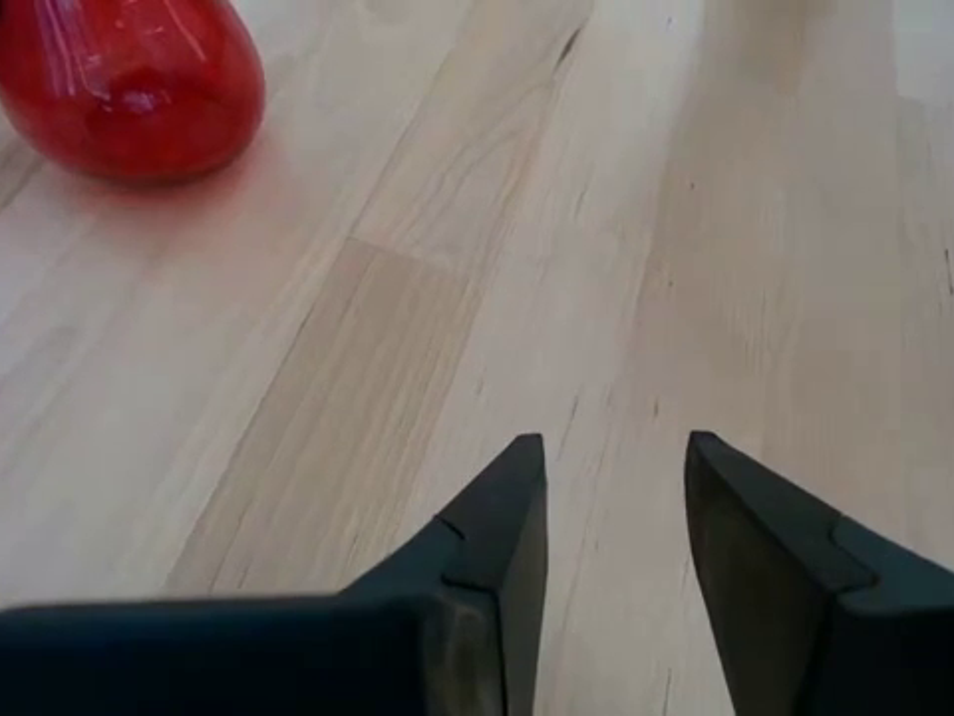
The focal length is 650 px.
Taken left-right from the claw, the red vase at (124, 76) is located 12.7 centimetres to the left.
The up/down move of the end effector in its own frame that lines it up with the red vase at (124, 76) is 6.6 centimetres up.
